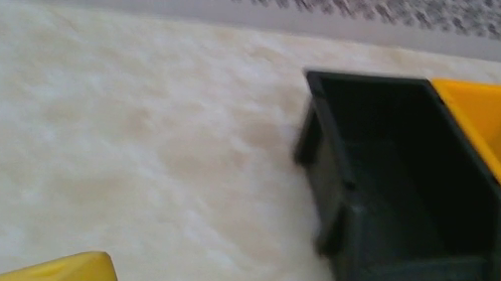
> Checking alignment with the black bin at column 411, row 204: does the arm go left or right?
right
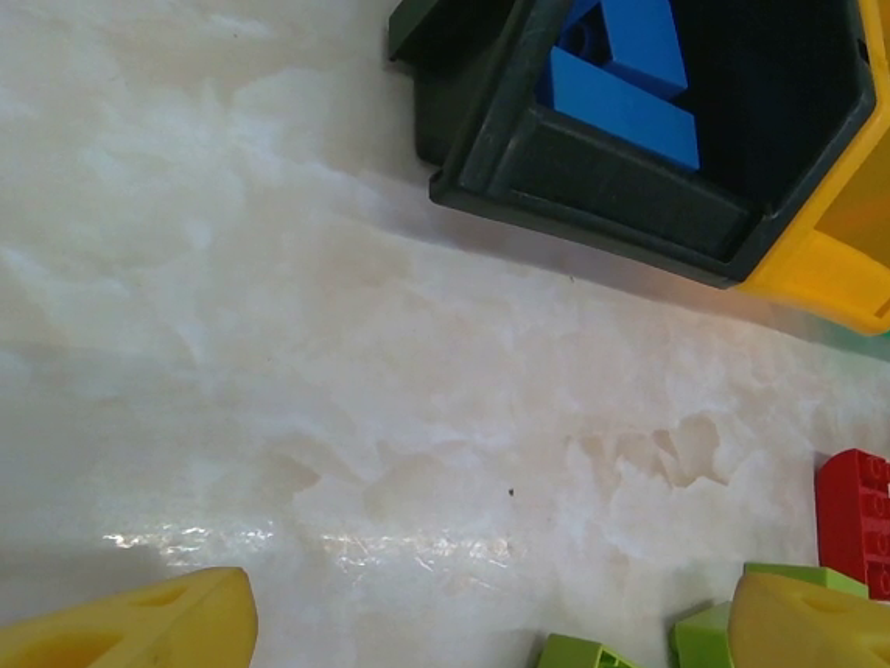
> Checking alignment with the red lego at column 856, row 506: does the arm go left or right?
right
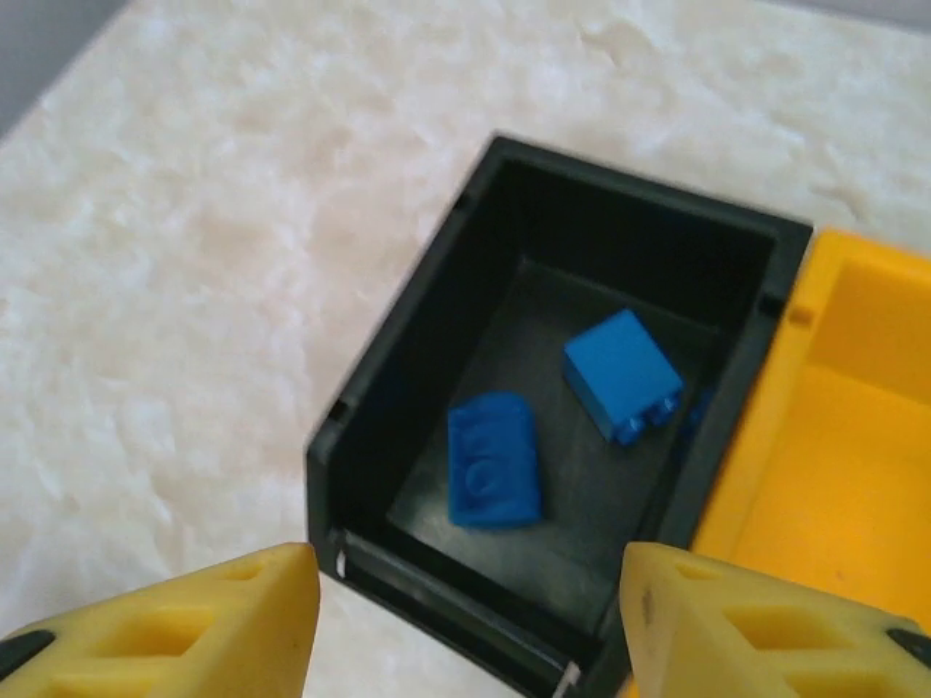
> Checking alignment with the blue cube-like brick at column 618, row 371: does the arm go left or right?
right
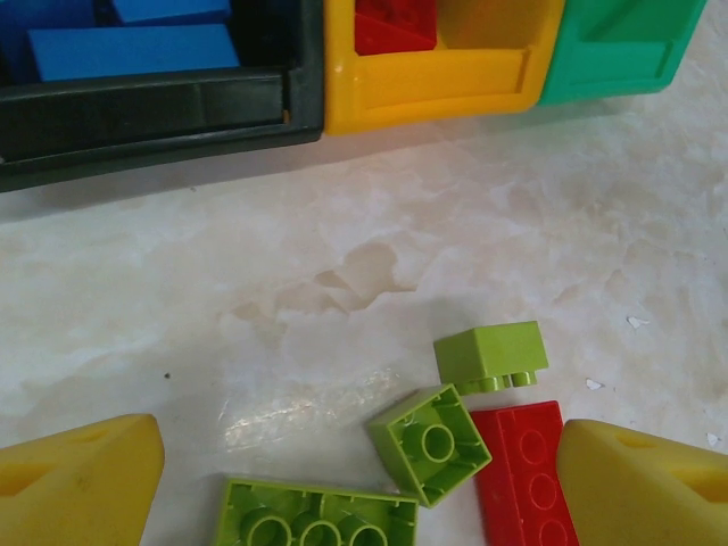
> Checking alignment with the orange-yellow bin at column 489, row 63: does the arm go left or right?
right
